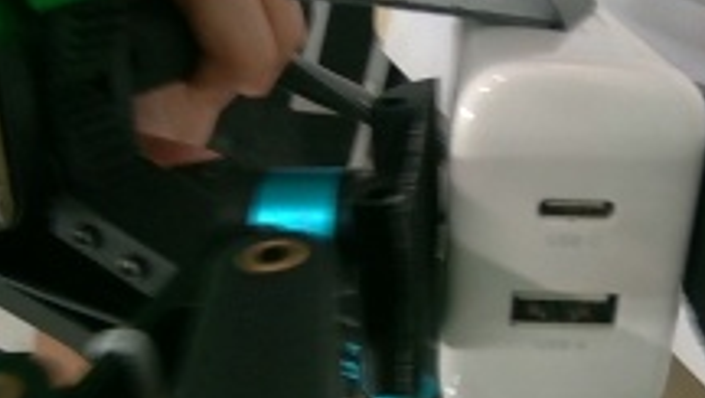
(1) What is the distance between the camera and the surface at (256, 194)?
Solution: about 0.092 m
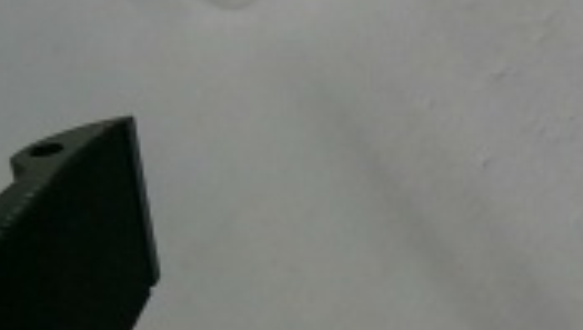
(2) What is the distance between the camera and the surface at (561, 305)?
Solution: about 0.242 m
